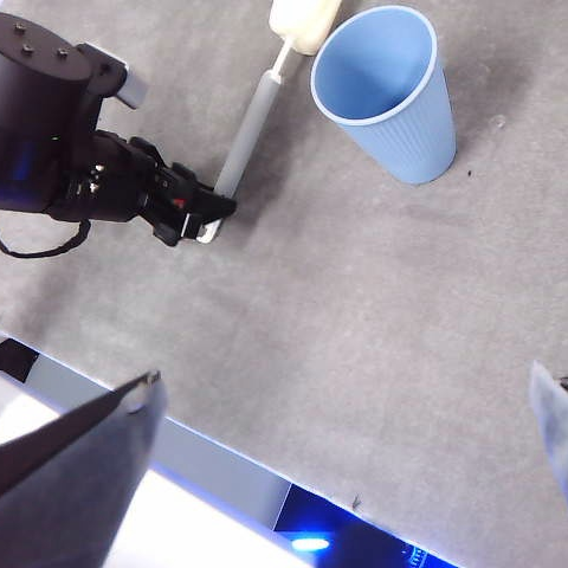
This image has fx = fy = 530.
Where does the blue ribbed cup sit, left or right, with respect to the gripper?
right
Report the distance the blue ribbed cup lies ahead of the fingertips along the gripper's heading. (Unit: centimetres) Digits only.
28.6
